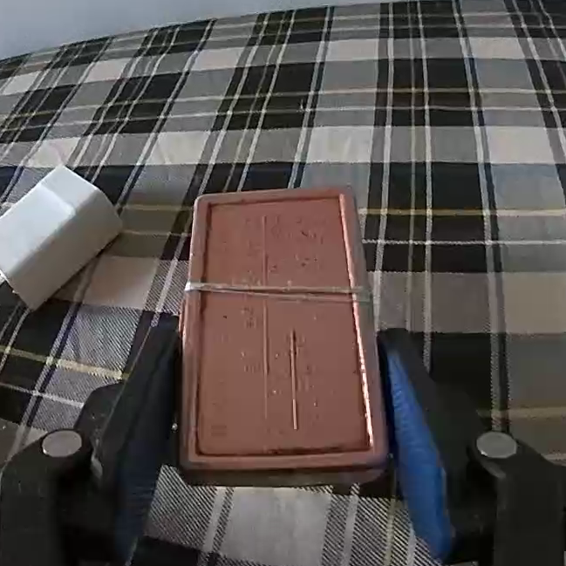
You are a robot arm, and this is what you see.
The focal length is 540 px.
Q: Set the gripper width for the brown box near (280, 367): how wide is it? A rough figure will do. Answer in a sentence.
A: A gripper closing on the brown box near (280, 367) needs an opening of about 40 millimetres.
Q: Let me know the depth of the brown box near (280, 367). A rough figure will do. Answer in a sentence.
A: Measured from the camera, the brown box near (280, 367) is 105 millimetres away.
